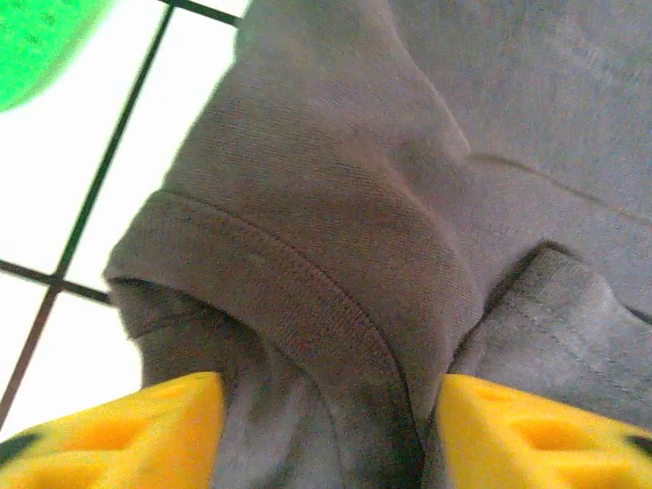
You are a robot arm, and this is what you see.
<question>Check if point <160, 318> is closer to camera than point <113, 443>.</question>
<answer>no</answer>
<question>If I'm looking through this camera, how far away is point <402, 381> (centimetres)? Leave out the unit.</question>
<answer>10.2</answer>
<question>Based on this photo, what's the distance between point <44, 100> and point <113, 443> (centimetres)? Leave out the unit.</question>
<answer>11.1</answer>
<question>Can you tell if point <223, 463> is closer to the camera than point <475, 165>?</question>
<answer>yes</answer>
